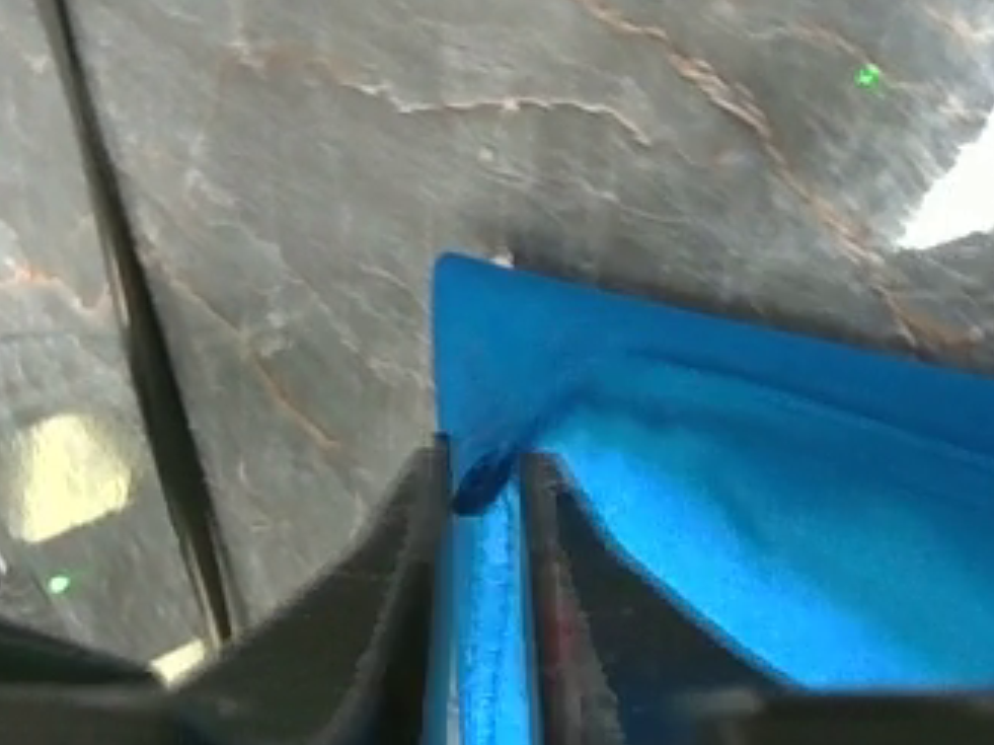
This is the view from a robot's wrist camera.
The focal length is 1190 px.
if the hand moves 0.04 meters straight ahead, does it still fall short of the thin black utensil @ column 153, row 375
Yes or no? yes
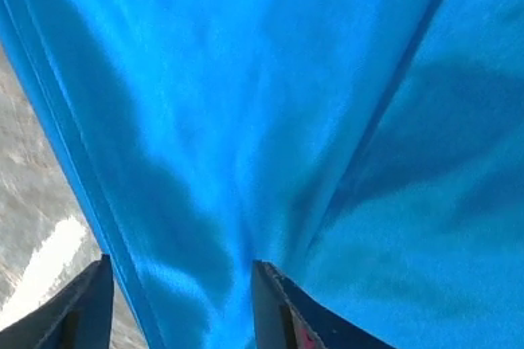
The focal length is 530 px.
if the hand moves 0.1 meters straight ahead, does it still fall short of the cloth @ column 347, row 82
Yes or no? no
